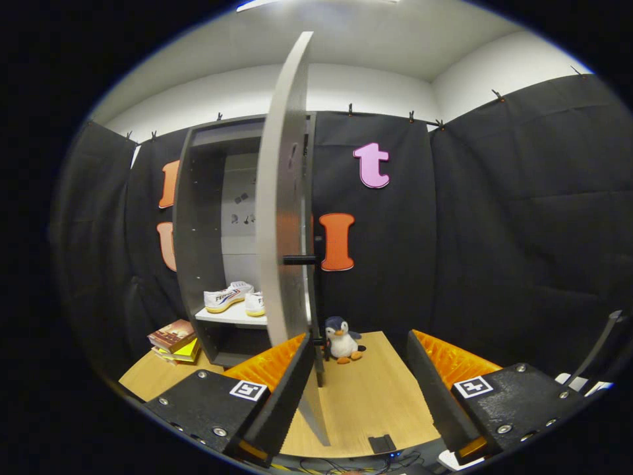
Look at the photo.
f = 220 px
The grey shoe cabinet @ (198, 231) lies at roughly 60.3 cm from the camera.
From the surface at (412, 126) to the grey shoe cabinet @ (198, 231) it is 107.7 cm.
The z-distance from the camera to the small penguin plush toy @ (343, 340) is 70.2 cm.
